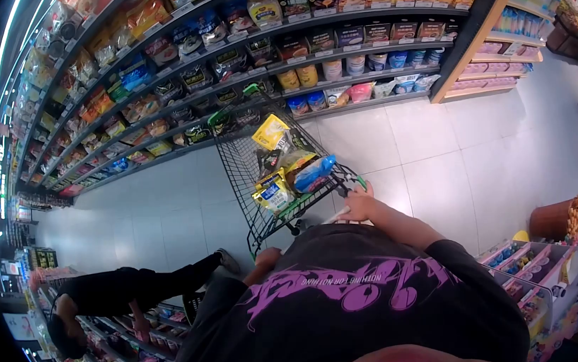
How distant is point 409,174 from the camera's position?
155.3 centimetres

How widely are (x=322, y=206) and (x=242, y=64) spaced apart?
1162 millimetres

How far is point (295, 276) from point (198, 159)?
5.975ft

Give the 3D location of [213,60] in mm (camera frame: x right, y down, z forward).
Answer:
(-433, -658, 1031)

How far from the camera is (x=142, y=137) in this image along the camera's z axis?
1.652 metres

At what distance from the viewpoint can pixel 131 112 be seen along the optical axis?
125.6cm

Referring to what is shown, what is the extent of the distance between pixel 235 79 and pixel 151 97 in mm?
621

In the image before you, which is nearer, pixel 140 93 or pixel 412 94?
pixel 140 93

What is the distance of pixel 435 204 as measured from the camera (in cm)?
150.6

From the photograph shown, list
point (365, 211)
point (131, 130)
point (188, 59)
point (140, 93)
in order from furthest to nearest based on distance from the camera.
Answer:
1. point (131, 130)
2. point (140, 93)
3. point (188, 59)
4. point (365, 211)

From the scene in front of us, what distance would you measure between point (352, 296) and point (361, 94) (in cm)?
153.7

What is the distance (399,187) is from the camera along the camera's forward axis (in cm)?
158.3

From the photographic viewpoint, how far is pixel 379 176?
5.357 ft

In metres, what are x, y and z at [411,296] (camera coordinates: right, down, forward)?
(0.154, 0.154, 0.223)

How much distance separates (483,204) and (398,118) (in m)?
1.090

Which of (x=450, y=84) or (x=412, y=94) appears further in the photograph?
(x=412, y=94)

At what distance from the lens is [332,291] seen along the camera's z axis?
28.1cm

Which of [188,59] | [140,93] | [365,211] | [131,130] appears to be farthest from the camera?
[131,130]

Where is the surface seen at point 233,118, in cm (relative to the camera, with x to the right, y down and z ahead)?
(-45.9, -50.8, 171.3)

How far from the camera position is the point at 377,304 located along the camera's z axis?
9.02 inches

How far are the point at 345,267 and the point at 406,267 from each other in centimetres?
9.8

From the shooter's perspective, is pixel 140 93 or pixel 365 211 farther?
pixel 140 93

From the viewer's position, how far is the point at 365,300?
24.4 cm
